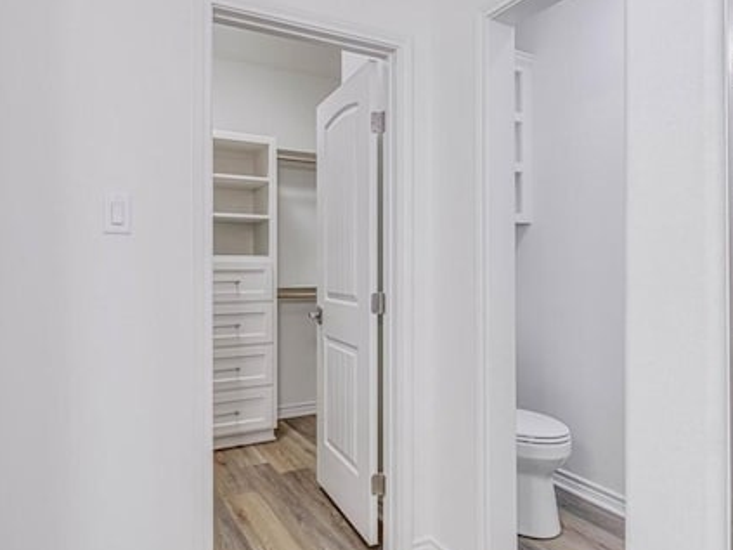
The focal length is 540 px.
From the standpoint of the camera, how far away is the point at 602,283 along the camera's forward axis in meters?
2.55

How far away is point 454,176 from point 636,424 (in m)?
1.30

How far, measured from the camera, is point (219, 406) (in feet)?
11.3

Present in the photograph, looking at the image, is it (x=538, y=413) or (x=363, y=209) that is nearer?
(x=363, y=209)

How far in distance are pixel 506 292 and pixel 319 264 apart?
1177 mm

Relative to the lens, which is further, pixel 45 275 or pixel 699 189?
pixel 45 275

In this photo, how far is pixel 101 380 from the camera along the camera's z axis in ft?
5.13

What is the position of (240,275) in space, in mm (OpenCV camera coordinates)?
(-839, 1, 3568)

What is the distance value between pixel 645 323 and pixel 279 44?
11.2ft

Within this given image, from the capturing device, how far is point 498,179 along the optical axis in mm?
1875

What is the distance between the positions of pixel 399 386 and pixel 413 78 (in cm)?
120

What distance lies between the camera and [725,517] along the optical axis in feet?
2.48

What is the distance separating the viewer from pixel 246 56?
390 cm

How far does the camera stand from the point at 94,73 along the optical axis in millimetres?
1558

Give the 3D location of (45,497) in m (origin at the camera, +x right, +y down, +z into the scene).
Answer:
(-0.89, 0.62, 1.49)

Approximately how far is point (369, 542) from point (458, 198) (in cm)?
143

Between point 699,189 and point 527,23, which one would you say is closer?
point 699,189

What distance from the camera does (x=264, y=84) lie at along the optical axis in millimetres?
4068

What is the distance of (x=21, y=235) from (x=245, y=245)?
2633mm

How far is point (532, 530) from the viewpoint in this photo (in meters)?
2.30

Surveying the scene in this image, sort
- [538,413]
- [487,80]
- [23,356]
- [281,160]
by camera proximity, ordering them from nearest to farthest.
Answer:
[23,356], [487,80], [538,413], [281,160]

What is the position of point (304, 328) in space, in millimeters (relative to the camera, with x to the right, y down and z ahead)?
(-493, 427, 4254)

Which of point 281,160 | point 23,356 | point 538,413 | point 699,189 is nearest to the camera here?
point 699,189
